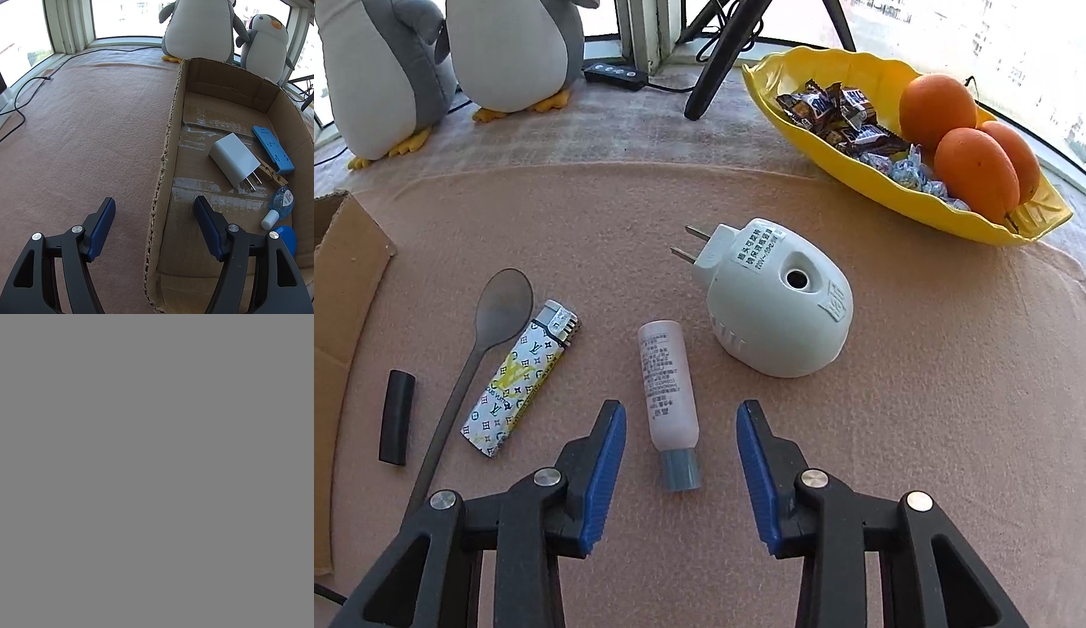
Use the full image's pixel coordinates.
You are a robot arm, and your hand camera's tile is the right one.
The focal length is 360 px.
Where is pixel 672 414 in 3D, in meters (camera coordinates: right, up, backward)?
(-0.010, -0.039, -0.136)

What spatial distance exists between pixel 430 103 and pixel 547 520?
0.393 meters

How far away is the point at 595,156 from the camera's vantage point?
233mm

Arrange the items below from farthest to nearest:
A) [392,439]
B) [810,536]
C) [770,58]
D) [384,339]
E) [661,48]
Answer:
[661,48] > [770,58] > [384,339] > [392,439] > [810,536]

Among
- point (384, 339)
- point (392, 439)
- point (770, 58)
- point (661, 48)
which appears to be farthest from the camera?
point (661, 48)

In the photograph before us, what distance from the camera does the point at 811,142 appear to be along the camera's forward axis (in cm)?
17.3

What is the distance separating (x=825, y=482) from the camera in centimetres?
7.3

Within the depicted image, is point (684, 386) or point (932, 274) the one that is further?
point (932, 274)

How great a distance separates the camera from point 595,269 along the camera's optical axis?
0.613 feet

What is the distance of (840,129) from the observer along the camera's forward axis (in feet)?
0.716

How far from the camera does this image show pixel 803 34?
0.285m

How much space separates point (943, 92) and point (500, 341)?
35.5 centimetres

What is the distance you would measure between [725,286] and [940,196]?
6.68 inches

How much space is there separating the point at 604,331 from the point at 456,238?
0.133 m

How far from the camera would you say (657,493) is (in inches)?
5.42

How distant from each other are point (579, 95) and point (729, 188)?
0.192m

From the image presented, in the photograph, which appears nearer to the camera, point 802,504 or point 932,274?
point 802,504

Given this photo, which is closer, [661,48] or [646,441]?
[646,441]

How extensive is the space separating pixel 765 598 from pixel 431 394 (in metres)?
0.194

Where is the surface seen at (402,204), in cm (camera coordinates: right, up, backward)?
(-25.1, 9.5, -21.6)

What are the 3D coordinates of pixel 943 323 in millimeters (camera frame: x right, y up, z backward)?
(144, -5, -177)

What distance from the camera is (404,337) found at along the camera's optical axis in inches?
6.44

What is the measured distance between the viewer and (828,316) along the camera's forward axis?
0.129 metres
